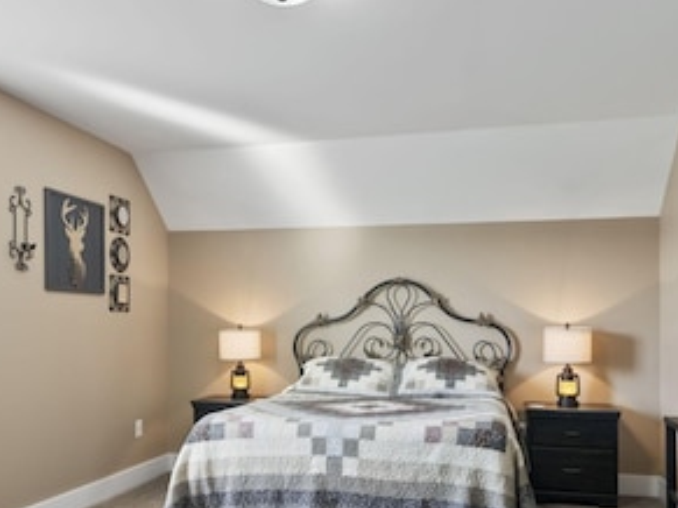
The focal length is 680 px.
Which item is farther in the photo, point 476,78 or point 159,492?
point 159,492

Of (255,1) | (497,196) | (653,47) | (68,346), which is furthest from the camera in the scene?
(497,196)

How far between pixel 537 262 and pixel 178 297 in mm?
2858

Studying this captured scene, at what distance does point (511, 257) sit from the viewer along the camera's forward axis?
16.7ft

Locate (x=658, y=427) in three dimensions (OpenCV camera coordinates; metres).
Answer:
(2.20, 1.21, 4.67)

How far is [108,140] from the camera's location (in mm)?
4782

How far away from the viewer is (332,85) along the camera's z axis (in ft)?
12.3

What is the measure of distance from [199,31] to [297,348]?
290cm

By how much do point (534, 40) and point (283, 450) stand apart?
2197 mm

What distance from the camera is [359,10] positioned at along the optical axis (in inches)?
114

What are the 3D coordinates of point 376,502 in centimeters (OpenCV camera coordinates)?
(16, 112, 298)

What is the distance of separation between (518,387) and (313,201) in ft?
6.80

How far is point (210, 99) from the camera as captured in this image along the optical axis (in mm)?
3939

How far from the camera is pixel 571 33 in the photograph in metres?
3.14

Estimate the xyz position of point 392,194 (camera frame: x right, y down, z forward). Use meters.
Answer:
(0.39, -0.42, 5.11)

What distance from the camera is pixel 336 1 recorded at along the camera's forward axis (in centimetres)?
281

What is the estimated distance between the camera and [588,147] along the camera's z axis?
459 cm

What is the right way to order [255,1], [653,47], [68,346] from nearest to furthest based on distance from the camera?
[255,1], [653,47], [68,346]

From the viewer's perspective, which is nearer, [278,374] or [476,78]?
[476,78]

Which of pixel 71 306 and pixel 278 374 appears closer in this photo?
pixel 71 306

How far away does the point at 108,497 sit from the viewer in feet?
14.5

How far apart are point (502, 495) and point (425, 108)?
2314 mm

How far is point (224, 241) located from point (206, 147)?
0.89 metres
